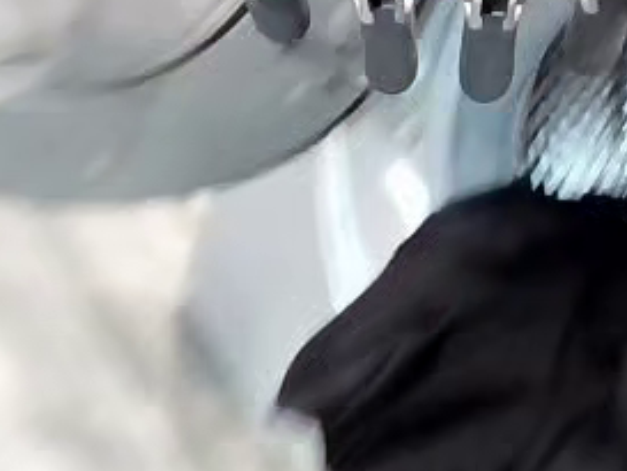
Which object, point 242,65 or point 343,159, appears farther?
point 343,159

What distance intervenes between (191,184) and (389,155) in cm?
10.6

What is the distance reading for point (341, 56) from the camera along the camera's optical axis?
33.5 centimetres

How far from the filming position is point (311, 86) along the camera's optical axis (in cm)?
34.9

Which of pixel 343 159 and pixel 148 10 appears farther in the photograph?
pixel 343 159

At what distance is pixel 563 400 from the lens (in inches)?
13.23

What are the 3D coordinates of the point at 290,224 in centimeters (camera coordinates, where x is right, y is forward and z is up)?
(-1.4, 48.3, 0.7)

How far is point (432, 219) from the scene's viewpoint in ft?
1.258

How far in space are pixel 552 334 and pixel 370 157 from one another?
0.140 metres

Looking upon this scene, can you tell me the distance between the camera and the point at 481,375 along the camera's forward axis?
0.361 m

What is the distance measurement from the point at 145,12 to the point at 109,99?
0.172 feet

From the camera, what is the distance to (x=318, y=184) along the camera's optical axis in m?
0.448

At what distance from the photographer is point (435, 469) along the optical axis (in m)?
0.370

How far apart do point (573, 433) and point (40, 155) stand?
0.291 meters

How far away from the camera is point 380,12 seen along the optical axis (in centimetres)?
15.3

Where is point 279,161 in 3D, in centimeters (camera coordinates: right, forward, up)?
(-1.7, 39.0, 3.9)

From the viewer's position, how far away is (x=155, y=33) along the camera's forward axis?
1.088 ft

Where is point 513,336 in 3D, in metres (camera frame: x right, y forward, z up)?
(0.100, 0.354, -0.052)

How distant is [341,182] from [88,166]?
133 mm

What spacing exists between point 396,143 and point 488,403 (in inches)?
5.71
